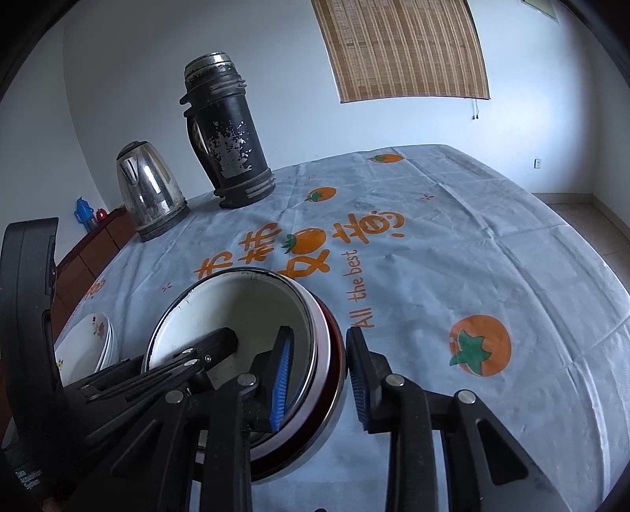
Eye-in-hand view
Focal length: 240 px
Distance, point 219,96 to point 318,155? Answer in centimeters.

139.9

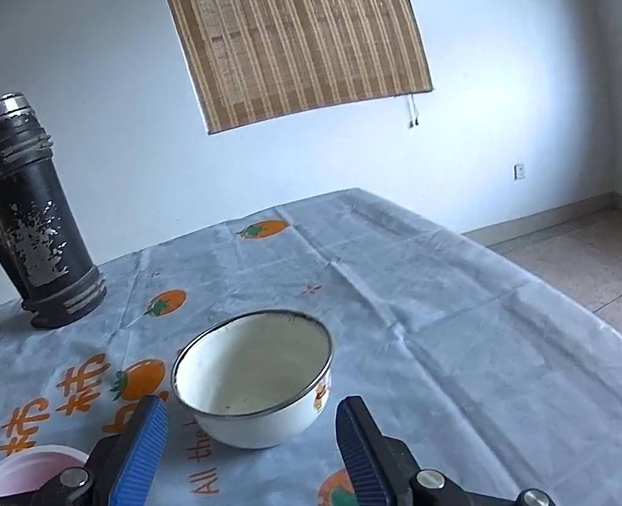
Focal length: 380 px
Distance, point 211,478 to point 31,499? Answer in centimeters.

17.0

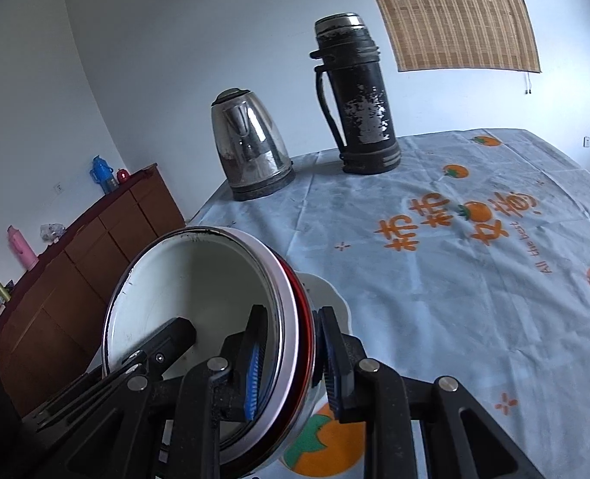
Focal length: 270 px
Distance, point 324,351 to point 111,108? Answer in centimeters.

286.8

